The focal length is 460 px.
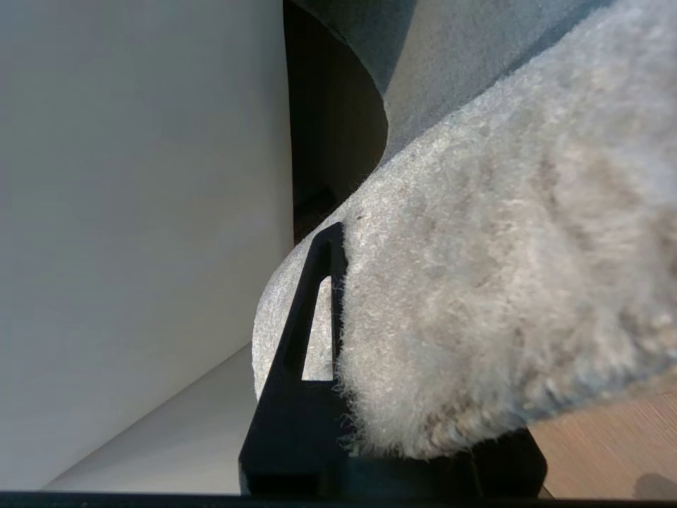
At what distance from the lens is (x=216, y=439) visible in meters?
0.699

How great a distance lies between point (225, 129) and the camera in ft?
1.024

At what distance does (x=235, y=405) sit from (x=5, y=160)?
22.49 inches

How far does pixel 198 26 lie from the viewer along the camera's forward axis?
0.774ft

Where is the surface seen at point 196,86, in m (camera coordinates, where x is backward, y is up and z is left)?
(-0.267, 0.099, 0.084)

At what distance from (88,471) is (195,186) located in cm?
56.9

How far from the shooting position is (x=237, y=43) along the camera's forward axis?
260 millimetres

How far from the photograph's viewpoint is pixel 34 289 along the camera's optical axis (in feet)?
1.061

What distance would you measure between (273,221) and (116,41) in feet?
0.867

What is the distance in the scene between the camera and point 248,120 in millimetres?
319

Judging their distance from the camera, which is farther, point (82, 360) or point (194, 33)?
point (82, 360)

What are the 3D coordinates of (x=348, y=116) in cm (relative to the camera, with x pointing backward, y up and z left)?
(-59.4, 17.9, -1.3)

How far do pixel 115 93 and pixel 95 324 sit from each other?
0.256 metres

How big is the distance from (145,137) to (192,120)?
3.1cm

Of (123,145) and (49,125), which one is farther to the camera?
(123,145)

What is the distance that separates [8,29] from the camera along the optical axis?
0.183 metres

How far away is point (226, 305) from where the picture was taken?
56.8cm

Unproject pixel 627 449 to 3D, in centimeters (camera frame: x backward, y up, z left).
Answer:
(-47.8, -20.6, -30.3)

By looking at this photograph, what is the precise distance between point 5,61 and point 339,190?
0.582m

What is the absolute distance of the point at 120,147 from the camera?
0.269 meters

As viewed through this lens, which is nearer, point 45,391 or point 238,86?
point 238,86

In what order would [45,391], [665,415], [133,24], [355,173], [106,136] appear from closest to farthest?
1. [133,24]
2. [106,136]
3. [665,415]
4. [45,391]
5. [355,173]

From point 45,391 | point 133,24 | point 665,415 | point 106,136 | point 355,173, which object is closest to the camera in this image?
point 133,24
